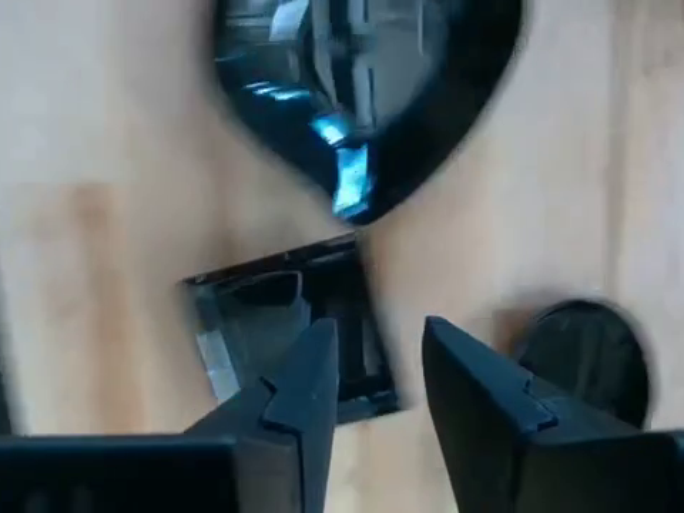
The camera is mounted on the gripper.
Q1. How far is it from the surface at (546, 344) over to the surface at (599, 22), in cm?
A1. 10.5 centimeters

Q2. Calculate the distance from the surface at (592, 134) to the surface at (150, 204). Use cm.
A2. 15.1 centimeters

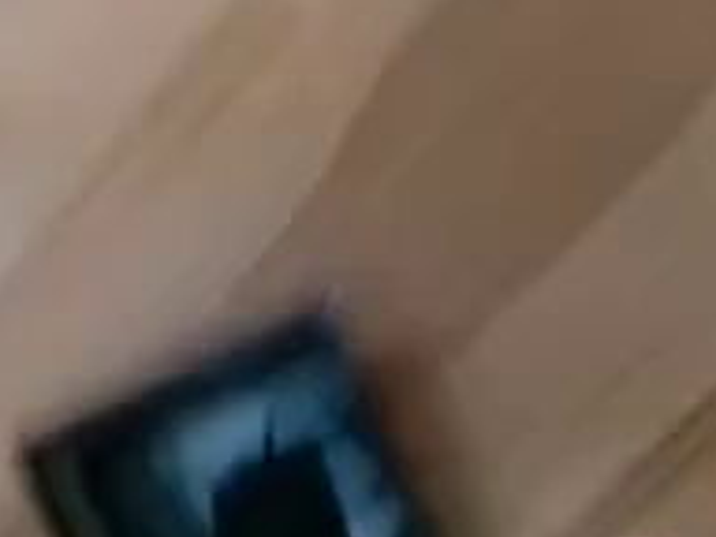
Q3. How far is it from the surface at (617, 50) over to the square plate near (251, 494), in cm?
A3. 9.1 centimeters

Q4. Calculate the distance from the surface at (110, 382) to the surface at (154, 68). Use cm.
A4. 5.5 centimeters

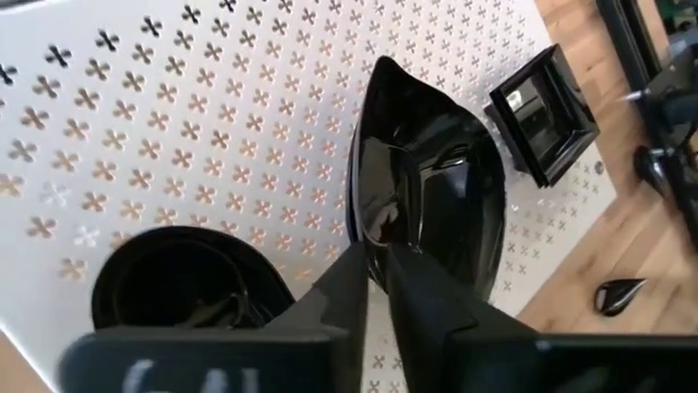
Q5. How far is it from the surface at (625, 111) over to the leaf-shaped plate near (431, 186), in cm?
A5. 61.3 centimeters

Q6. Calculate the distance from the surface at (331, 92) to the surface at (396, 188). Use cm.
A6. 5.6 centimeters

